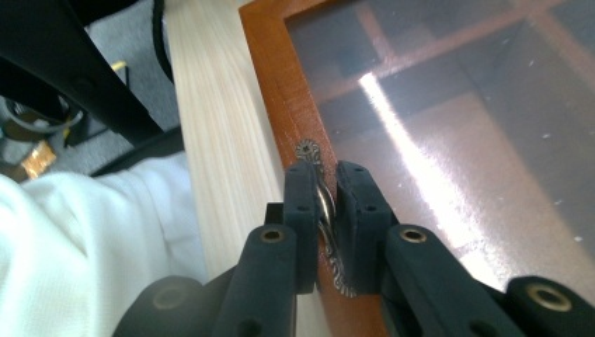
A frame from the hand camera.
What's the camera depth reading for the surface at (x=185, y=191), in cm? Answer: 30.4
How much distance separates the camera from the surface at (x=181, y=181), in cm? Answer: 31.1
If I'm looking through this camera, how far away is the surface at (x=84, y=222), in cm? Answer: 26.3
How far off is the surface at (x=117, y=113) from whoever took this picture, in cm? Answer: 42.4
